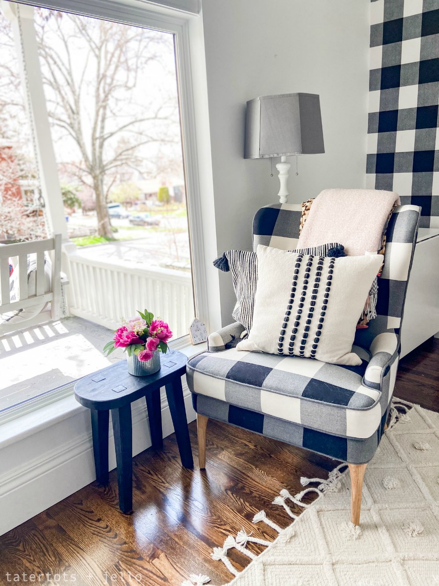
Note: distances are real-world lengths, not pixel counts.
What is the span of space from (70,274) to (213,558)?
1.20m

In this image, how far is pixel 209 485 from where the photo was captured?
1.78 meters

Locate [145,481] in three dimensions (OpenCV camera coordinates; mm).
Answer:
(-297, 755, 1825)

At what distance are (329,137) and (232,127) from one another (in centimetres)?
84

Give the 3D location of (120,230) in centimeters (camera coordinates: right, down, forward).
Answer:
(-50, -31, 229)

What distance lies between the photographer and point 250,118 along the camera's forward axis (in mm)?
2107

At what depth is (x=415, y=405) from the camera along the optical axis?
2.23 meters

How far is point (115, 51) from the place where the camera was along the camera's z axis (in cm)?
211

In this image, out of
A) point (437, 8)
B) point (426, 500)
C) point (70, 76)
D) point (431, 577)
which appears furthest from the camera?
point (437, 8)

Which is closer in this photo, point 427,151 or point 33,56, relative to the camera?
point 33,56

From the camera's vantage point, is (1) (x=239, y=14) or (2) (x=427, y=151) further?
(2) (x=427, y=151)

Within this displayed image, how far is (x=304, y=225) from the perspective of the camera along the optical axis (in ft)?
6.57

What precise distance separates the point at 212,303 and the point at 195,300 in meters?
0.09

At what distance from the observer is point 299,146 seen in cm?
198

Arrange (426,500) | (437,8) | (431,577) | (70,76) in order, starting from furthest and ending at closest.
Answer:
(437,8) > (70,76) > (426,500) > (431,577)

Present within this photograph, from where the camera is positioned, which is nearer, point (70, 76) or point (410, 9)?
point (70, 76)

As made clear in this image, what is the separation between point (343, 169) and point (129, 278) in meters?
1.54

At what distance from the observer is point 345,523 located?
153 centimetres

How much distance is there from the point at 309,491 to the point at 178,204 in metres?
1.44

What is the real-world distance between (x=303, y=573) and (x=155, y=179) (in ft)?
6.29

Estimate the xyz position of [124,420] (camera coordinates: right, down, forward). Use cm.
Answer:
(-34, 45, 161)

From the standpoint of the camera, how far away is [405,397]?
2322mm

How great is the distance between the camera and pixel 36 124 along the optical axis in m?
1.83
